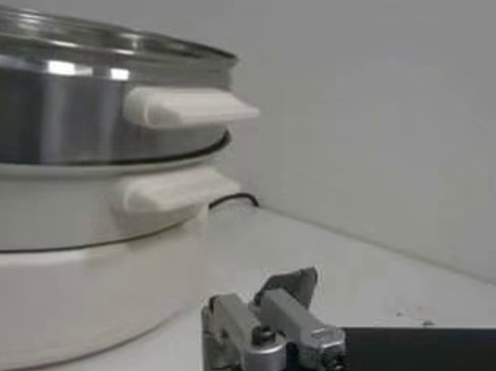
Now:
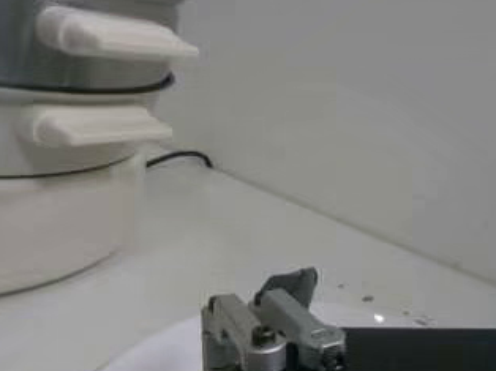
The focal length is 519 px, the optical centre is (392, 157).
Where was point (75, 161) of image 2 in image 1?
[159, 223]
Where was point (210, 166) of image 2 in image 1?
[257, 206]
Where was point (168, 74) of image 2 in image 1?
[225, 133]
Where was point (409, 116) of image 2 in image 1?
[446, 143]
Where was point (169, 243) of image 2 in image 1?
[235, 287]
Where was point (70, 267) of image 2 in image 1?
[155, 320]
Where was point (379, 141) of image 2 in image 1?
[419, 169]
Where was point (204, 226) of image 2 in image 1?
[263, 267]
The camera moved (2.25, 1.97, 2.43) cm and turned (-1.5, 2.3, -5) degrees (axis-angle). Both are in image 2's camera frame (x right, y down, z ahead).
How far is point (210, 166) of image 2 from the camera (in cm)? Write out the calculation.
In image 1: (257, 206)
Lens distortion: small
Corrected for the turn = (257, 206) rotated by (1.5, -2.3, 5) degrees = (232, 180)
Shift in x = 232 − 210 = 22 px
Pixels from centre = 232 − 392 = -160 px
Depth = (focal length × move right − pixels from centre × move ahead) ÷ shift = (519 × 2.25 − (-160) × 2.43) ÷ 22 = (1167.75 − (-388.8)) ÷ 22 = 1556.55 ÷ 22 = 70.8 cm
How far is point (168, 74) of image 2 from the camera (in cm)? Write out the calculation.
In image 1: (225, 133)
Lens distortion: small
Corrected for the turn = (225, 133) rotated by (1.5, -2.3, 5) degrees = (205, 103)
Shift in x = 205 − 168 = 37 px
Pixels from centre = 205 − 392 = -187 px
Depth = (focal length × move right − pixels from centre × move ahead) ÷ shift = (519 × 2.25 − (-187) × 2.43) ÷ 37 = (1167.75 − (-454.41)) ÷ 37 = 1622.16 ÷ 37 = 43.8 cm
